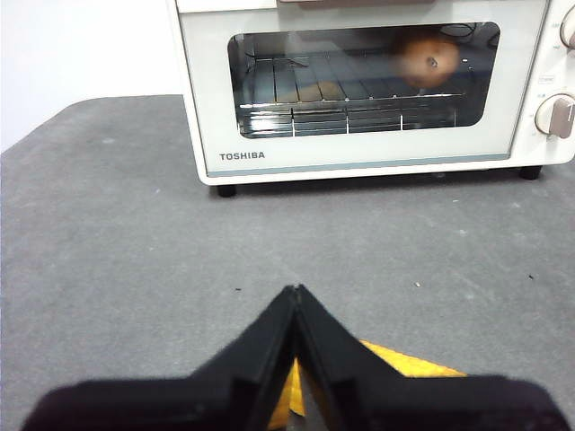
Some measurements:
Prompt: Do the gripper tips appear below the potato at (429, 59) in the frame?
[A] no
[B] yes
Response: B

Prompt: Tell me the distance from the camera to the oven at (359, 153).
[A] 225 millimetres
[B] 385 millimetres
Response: B

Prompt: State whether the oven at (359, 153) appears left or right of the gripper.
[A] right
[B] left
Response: A

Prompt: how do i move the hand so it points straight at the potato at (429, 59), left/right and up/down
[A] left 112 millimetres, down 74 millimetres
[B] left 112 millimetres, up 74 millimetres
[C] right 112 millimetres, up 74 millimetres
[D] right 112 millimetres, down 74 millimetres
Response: C

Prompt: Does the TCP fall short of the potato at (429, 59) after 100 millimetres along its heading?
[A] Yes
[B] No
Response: A

